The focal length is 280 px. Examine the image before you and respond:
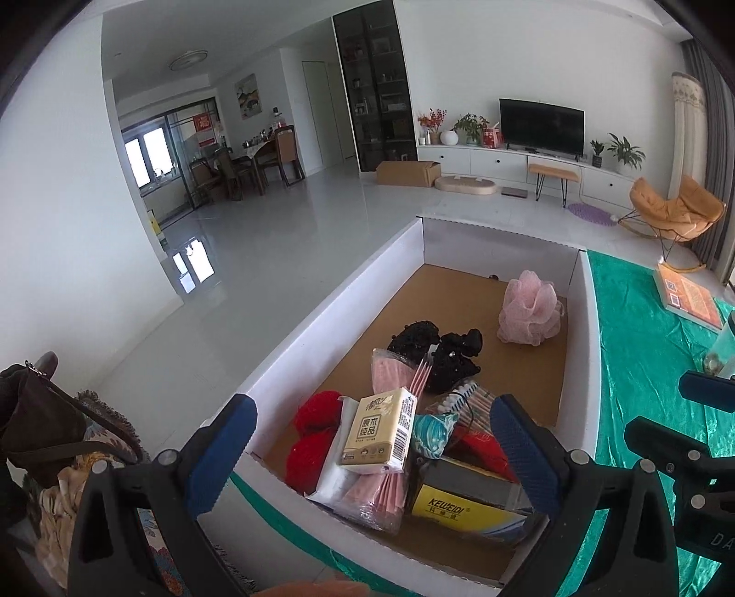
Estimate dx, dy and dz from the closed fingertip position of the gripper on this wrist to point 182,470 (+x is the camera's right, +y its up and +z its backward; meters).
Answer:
(-0.051, -0.007, 0.075)

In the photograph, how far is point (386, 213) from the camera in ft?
7.355

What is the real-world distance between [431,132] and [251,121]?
308.9 centimetres

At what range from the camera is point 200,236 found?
2.823 meters

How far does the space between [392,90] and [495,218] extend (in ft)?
6.219

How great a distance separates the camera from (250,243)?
2.284 m

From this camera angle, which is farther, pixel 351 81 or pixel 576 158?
pixel 351 81

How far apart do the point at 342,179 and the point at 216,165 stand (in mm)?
2332

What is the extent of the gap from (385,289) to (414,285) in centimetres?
7.2

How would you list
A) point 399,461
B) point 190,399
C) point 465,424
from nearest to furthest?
1. point 399,461
2. point 465,424
3. point 190,399

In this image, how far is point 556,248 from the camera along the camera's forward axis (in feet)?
1.247

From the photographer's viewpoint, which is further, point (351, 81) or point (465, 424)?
point (351, 81)

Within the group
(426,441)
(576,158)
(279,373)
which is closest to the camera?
(426,441)

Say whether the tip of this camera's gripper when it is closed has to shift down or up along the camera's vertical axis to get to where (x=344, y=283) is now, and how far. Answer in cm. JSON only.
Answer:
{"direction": "up", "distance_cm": 7.8}

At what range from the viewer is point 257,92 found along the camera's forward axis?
10.387 feet

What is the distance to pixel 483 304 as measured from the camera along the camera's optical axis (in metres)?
0.431

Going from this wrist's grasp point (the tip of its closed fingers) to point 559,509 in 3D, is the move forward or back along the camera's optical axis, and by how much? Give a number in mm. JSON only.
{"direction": "back", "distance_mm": 83}

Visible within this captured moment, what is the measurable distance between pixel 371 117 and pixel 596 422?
11.431ft

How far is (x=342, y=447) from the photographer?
24.3 cm

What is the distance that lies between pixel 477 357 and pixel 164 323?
201.1 cm

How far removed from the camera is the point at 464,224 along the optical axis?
1.496ft

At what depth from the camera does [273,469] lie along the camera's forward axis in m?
0.282

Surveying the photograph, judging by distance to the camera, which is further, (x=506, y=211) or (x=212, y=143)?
(x=212, y=143)

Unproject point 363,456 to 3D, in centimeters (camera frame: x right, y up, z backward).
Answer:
(-0.7, -12.1, -22.3)

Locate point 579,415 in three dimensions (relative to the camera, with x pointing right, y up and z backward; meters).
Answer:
(0.195, -0.094, -0.200)

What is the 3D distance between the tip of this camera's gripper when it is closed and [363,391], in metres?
0.222

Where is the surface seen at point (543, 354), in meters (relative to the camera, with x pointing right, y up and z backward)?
(0.237, -0.053, -0.337)
